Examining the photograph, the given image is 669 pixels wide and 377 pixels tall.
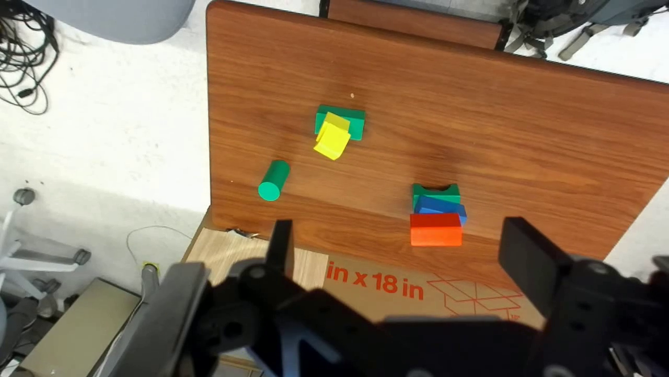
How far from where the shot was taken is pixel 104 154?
1503 millimetres

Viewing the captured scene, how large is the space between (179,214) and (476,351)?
1.700 metres

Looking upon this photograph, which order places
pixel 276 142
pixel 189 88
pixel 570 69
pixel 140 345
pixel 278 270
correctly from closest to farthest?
pixel 140 345 < pixel 278 270 < pixel 570 69 < pixel 276 142 < pixel 189 88

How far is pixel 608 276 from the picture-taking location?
4.41 inches

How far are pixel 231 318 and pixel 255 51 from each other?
1.353 feet

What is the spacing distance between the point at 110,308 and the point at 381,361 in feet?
7.374

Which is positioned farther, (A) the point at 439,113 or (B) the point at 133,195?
(B) the point at 133,195

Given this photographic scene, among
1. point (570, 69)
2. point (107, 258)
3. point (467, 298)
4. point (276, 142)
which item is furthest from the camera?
point (107, 258)

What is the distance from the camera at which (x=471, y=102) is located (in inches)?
18.37

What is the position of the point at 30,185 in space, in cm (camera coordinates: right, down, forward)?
(-131.8, -1.9, 165.7)

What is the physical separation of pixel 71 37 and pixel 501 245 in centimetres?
152.6

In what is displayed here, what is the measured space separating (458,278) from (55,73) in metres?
1.475

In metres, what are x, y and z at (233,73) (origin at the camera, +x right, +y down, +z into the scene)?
(-0.128, -0.147, 0.482)

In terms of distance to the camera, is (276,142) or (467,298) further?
(467,298)

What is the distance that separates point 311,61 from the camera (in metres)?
0.460

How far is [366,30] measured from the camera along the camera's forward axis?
44.2 cm

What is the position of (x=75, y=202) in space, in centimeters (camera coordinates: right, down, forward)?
(-113.8, 5.4, 167.7)

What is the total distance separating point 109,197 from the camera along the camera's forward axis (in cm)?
162.9

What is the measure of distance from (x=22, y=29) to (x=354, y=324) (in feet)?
5.332

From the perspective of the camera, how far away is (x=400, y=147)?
50.5cm

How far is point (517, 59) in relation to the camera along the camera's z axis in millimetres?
439

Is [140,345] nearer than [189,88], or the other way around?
[140,345]

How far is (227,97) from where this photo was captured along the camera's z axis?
19.70 inches
